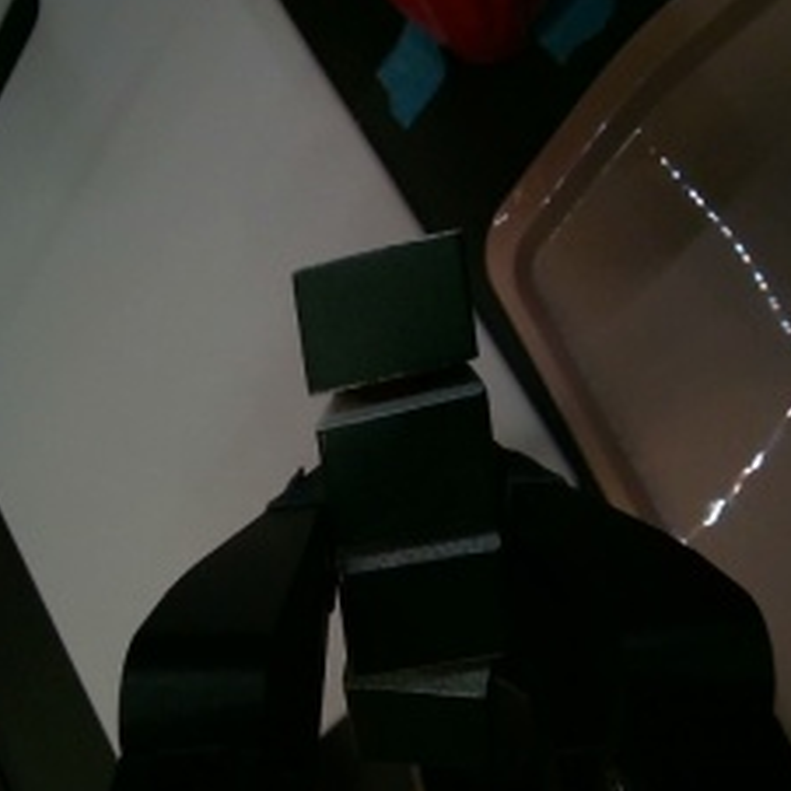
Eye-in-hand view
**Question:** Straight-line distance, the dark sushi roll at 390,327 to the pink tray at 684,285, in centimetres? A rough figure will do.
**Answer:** About 15 centimetres

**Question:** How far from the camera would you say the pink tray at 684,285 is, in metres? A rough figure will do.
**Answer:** About 0.21 metres

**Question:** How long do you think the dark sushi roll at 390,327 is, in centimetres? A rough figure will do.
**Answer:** About 4 centimetres

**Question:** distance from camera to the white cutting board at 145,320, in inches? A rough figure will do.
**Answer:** About 12 inches

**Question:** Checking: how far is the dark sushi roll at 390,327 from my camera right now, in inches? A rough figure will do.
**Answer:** About 4 inches

